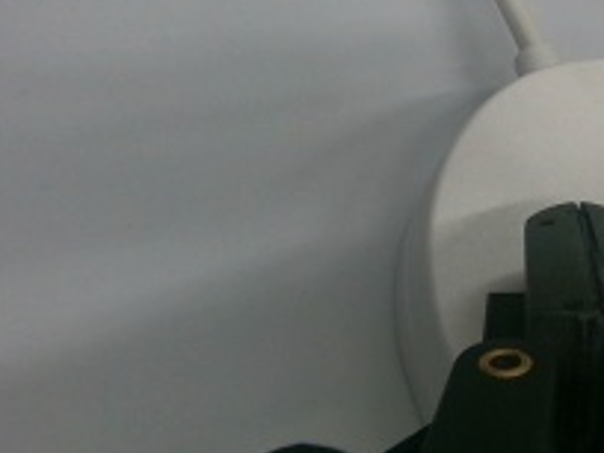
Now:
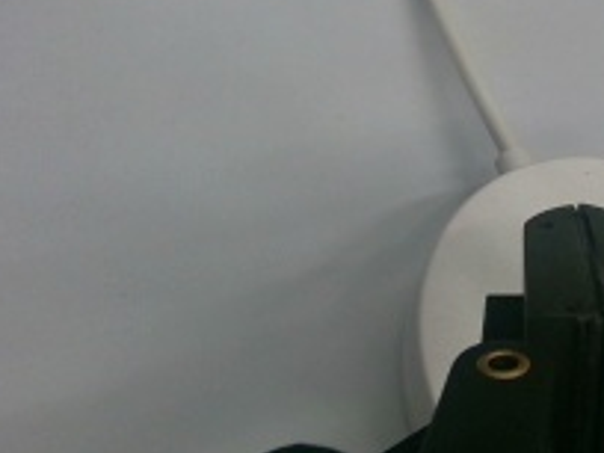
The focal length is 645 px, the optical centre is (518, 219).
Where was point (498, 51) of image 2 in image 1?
out of view
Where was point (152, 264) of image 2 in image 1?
[91, 153]
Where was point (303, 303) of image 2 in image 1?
[279, 212]
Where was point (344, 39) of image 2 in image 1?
out of view
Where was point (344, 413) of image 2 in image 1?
[327, 345]
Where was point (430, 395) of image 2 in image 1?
[440, 335]
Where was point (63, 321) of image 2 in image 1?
out of view
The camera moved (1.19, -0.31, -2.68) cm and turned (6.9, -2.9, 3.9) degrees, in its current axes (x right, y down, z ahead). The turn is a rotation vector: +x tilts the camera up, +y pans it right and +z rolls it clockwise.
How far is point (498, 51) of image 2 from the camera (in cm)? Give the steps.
Match in image 1: out of view, so can't triangulate
Depth by eye ≈ 22.9 cm
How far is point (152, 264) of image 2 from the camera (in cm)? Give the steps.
Match in image 1: (91, 153)
Lens distortion: small
With the camera's turn undone = (91, 153) rotated by (-6.9, 2.9, -3.9) degrees = (137, 259)
Disparity in x = 137 - 152 = -15 px
Pixels from centre = 137 - 518 = -381 px
Depth = (focal length × move right - pixels from centre × move ahead) / disparity = (645 × 1.19 - (-381) × (-2.68)) / (-15) = (767.55 - 1021.08) / (-15) = -253.53 / (-15) = 16.9 cm
